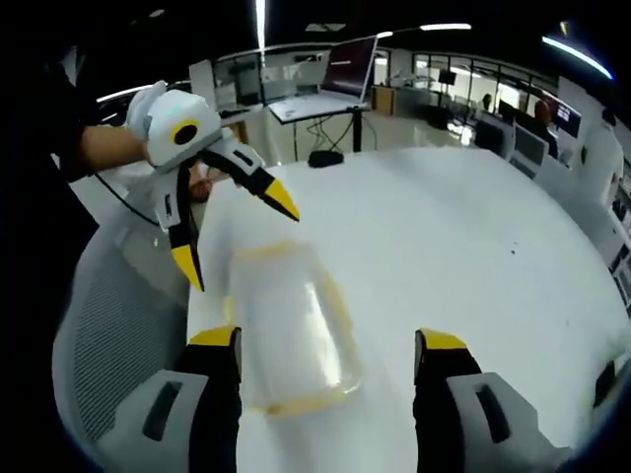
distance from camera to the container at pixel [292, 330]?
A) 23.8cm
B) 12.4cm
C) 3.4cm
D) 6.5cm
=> A)
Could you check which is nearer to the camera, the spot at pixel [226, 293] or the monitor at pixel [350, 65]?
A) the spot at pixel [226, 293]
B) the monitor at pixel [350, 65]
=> A)
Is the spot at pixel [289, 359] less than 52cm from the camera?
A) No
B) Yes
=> B)
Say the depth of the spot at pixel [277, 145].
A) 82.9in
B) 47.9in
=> A)
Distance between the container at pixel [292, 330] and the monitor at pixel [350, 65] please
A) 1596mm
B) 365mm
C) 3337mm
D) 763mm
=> D)
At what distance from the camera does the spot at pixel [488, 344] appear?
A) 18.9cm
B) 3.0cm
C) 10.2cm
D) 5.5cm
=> A)
